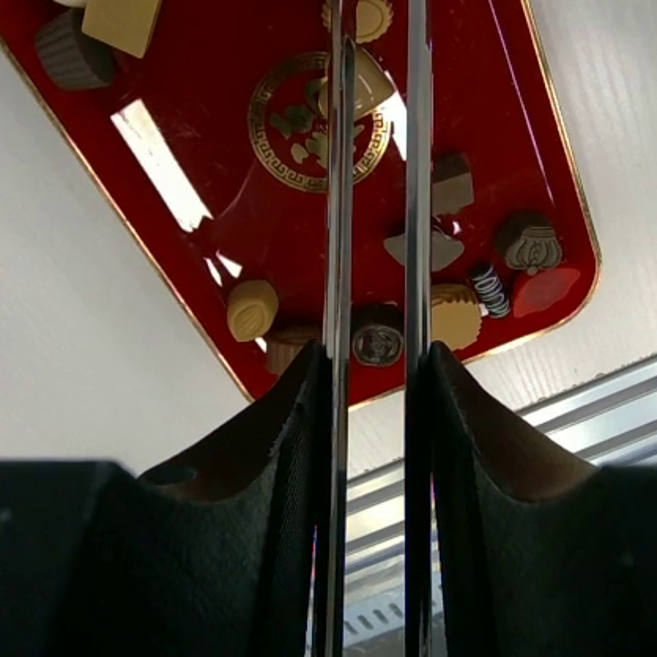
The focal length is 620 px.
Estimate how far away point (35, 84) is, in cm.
20.7
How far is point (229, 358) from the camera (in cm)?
26.7
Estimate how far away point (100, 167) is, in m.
0.23
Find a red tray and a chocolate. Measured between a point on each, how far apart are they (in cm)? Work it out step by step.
Red tray: pixel (241, 38), depth ≈ 22.3 cm
Chocolate: pixel (77, 62), depth ≈ 20.4 cm
Gap in the image plane ≈ 5.3 cm
Depth gap = 22.3 - 20.4 = 1.9 cm
Straight-line distance = sqrt(gap in the image plane^2 + depth gap^2) = sqrt(5.3^2 + 1.9^2) = 5.6 cm
